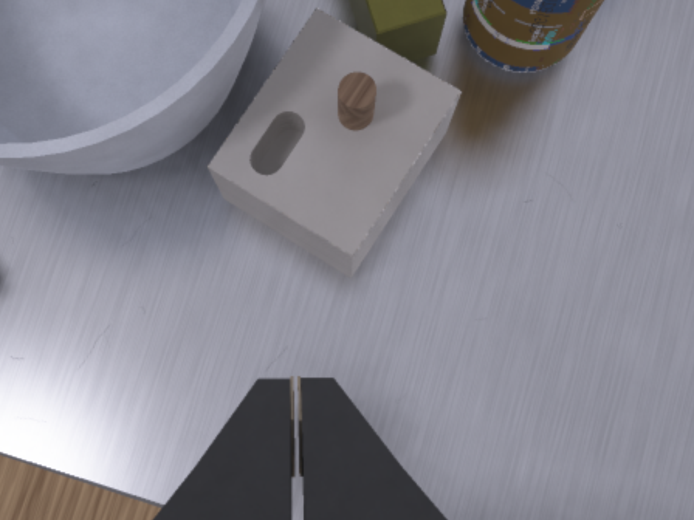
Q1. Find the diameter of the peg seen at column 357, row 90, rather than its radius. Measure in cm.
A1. 1.4 centimetres.

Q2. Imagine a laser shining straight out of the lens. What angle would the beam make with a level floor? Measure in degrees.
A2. 78 degrees.

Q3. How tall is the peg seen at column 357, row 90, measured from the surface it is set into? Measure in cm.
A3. 2.1 centimetres.

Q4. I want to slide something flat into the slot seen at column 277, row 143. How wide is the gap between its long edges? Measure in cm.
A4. 1.3 centimetres.

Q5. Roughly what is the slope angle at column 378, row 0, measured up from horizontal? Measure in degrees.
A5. 0 degrees.

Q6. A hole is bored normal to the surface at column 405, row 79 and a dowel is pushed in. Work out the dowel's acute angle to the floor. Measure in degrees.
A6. 90 degrees.

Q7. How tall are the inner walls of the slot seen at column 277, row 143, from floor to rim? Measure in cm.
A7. 1.9 centimetres.

